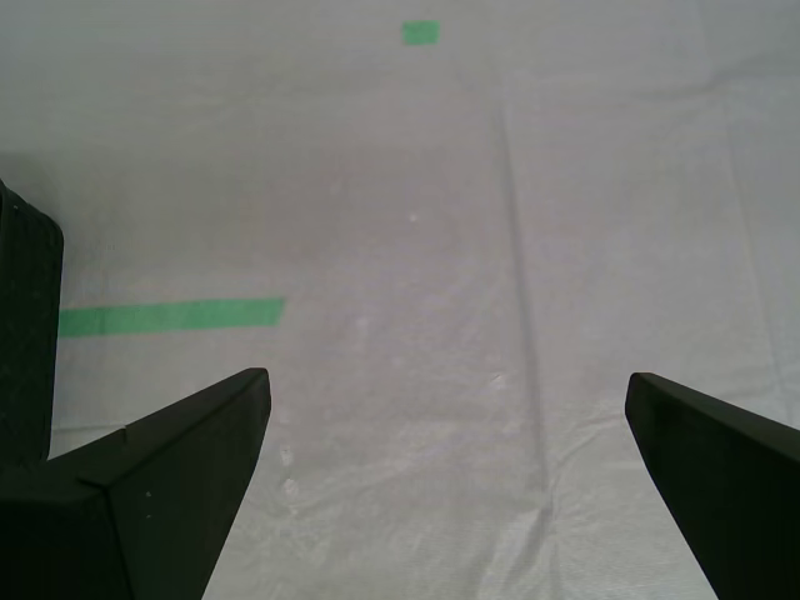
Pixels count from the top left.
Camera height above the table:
32.4 centimetres
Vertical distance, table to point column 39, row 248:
2.4 centimetres
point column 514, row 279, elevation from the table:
0.0 centimetres
